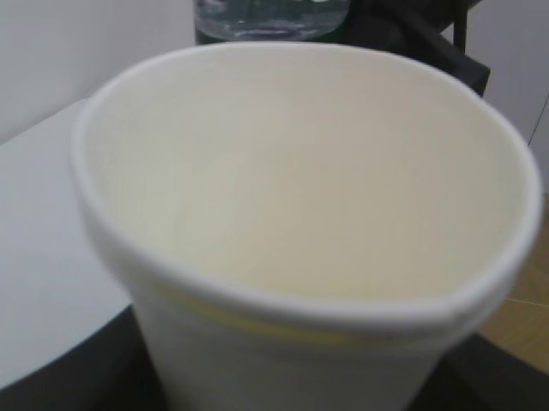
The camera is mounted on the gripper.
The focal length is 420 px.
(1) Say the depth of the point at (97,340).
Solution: 7.2 cm
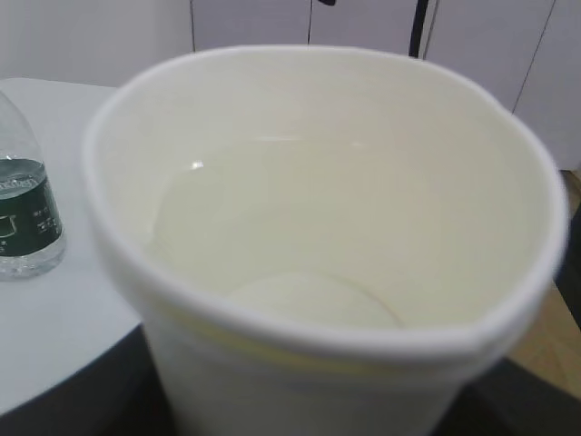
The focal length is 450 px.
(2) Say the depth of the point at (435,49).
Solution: 134.2 cm
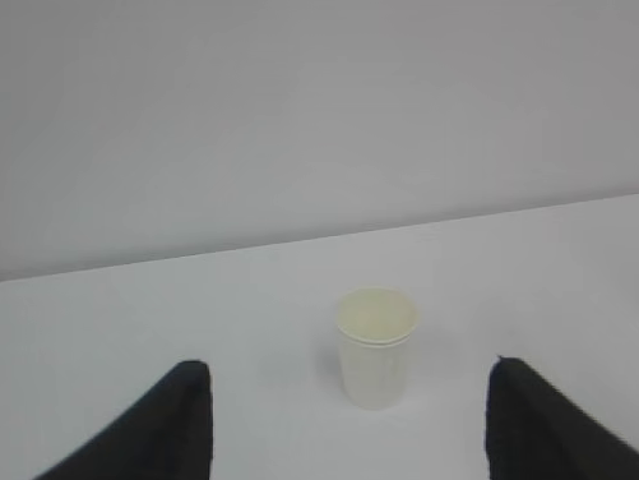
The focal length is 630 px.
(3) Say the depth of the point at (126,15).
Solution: 59.7 cm
